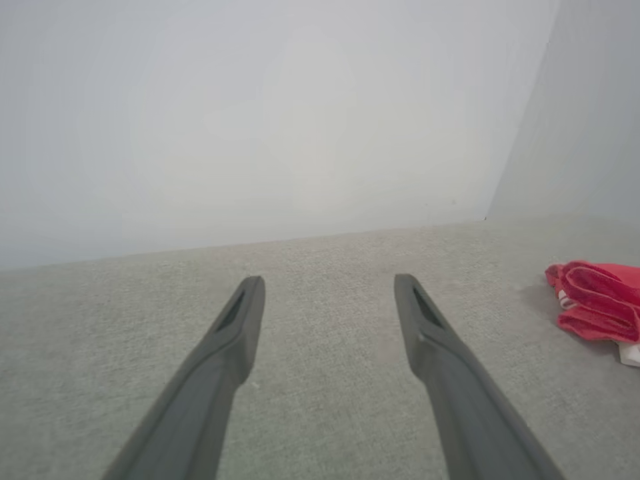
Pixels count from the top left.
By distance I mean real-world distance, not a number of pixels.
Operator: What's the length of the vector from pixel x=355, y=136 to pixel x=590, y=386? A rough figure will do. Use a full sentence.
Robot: Between pixel x=355, y=136 and pixel x=590, y=386, the distance is 409 mm.
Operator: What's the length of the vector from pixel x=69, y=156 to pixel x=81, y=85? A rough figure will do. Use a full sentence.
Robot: Between pixel x=69, y=156 and pixel x=81, y=85, the distance is 82 mm.
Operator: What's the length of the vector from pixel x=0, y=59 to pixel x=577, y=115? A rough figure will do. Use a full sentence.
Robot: Between pixel x=0, y=59 and pixel x=577, y=115, the distance is 861 mm.
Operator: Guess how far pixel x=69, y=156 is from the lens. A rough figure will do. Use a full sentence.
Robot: Pixel x=69, y=156 has a depth from the camera of 383 mm.
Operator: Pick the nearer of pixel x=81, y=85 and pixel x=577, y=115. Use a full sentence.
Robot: The nearer to the camera, of pixel x=81, y=85 and pixel x=577, y=115, is pixel x=81, y=85.
